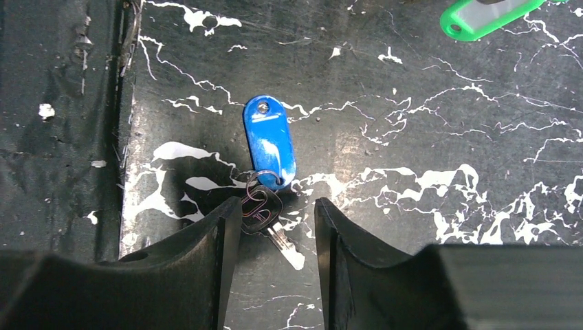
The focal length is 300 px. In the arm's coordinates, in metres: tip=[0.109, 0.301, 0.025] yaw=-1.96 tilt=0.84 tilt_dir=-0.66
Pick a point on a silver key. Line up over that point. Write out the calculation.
Silver key: pixel (273, 230)
Where the gripper would land: (271, 199)
Offset right in the picture ≈ 0.002 m
Offset up in the picture ≈ -0.018 m
Picture right, in the arm's axes = (cos(yaw), sin(yaw)) = (cos(-1.96), sin(-1.96)) = (-0.379, -0.925)
Picture up, in the arm's axes = (-sin(yaw), cos(yaw)) = (0.925, -0.379)
Move = offset right × picture right + offset up × picture up = 0.002 × (-0.379, -0.925) + (-0.018) × (0.925, -0.379) = (-0.017, 0.005) m
Target = tip + move = (0.109, 0.301) + (-0.017, 0.005) = (0.092, 0.306) m
Length of the move = √((-0.017)² + 0.005²) = 0.018 m
Already lined up (within 0.02 m)? 0.018 < 0.02, so yes
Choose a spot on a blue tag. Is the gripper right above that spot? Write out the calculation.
Blue tag: pixel (264, 113)
Where the gripper would land: (271, 199)
Offset right in the picture ≈ -0.005 m
Offset up in the picture ≈ 0.046 m
Picture right, in the arm's axes = (cos(yaw), sin(yaw)) = (cos(-1.96), sin(-1.96)) = (-0.379, -0.925)
Picture up, in the arm's axes = (-sin(yaw), cos(yaw)) = (0.925, -0.379)
Move = offset right × picture right + offset up × picture up = -0.005 × (-0.379, -0.925) + 0.046 × (0.925, -0.379) = (0.044, -0.013) m
Target = tip + move = (0.109, 0.301) + (0.044, -0.013) = (0.153, 0.288) m
Length of the move = √(0.044² + (-0.013)²) = 0.046 m
Lined up (within 0.02 m)? 0.046 ≥ 0.02, so no
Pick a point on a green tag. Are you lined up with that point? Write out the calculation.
Green tag: pixel (472, 17)
Where the gripper would land: (271, 199)
Offset right in the picture ≈ 0.082 m
Offset up in the picture ≈ 0.087 m
Picture right, in the arm's axes = (cos(yaw), sin(yaw)) = (cos(-1.96), sin(-1.96)) = (-0.379, -0.925)
Picture up, in the arm's axes = (-sin(yaw), cos(yaw)) = (0.925, -0.379)
Move = offset right × picture right + offset up × picture up = 0.082 × (-0.379, -0.925) + 0.087 × (0.925, -0.379) = (0.049, -0.109) m
Target = tip + move = (0.109, 0.301) + (0.049, -0.109) = (0.158, 0.192) m
Length of the move = √(0.049² + (-0.109)²) = 0.120 m
Lined up (within 0.02 m)? 0.120 ≥ 0.02, so no
